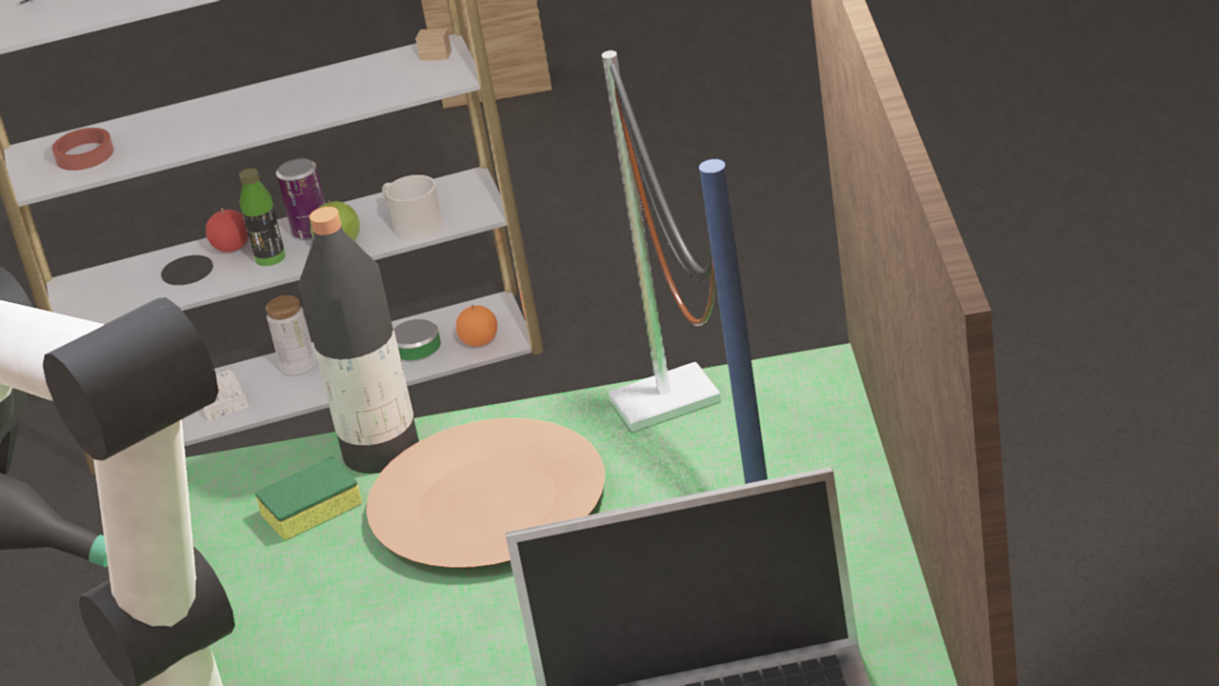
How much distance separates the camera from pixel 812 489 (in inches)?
92.09

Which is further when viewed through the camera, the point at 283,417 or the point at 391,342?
the point at 283,417

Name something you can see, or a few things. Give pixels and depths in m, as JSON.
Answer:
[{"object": "plate", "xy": [482, 490], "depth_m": 2.717}, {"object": "sponge", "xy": [309, 497], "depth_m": 2.704}]

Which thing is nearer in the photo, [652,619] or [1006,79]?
[652,619]

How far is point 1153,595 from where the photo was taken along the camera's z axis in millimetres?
3499

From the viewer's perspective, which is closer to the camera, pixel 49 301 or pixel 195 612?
pixel 195 612

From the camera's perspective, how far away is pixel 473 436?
9.137ft

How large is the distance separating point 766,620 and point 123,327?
710 mm

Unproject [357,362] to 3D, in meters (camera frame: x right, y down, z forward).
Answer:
(-0.271, 0.021, 2.695)

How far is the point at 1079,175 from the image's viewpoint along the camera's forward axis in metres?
4.448

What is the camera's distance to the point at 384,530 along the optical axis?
266.2 cm

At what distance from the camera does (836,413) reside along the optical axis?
108.09 inches

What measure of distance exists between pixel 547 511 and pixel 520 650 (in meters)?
0.218

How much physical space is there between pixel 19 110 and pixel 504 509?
2909 millimetres

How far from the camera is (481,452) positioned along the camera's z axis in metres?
2.770

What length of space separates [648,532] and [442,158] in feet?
8.467

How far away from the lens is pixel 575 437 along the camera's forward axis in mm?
2748

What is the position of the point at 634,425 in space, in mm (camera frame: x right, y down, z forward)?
(28, 91, 2767)
